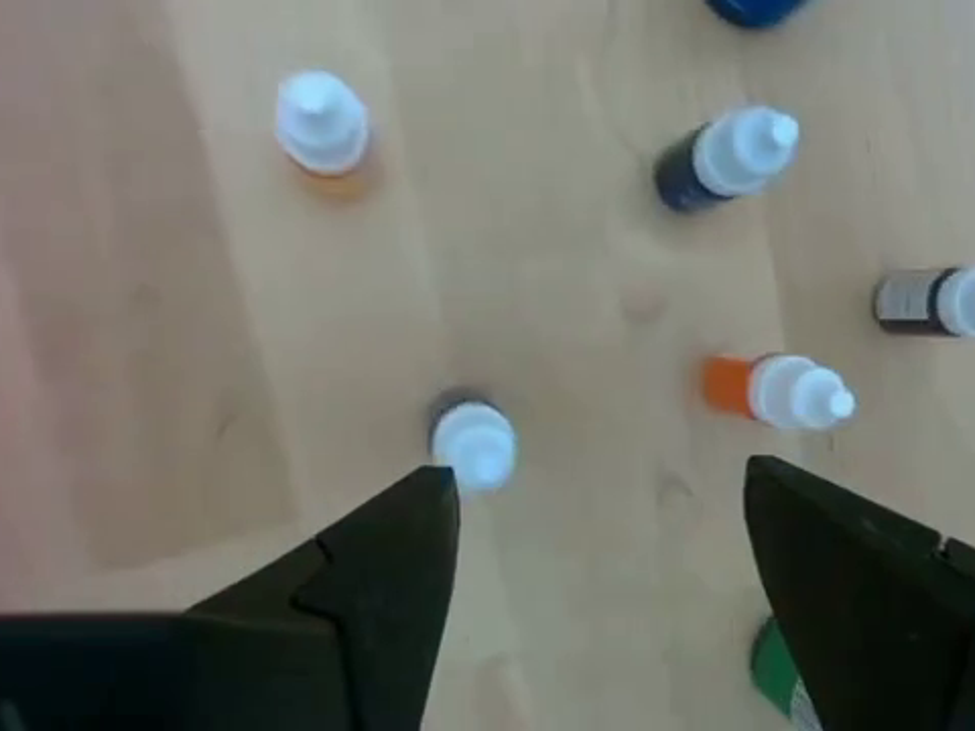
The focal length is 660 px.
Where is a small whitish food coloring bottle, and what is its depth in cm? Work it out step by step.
Pixel: (965, 301)
Edge pixels: (968, 336), (971, 267)
Span in the image = √((971 - 968)² + (336 - 267)²) = 69 px
True span ≈ 1.8 cm
Distance = focal length × true span / span in the image = 660 × 1.8 / 69 = 17.2 cm
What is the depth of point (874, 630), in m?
0.072
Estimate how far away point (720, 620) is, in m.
0.197
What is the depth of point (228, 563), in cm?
16.6
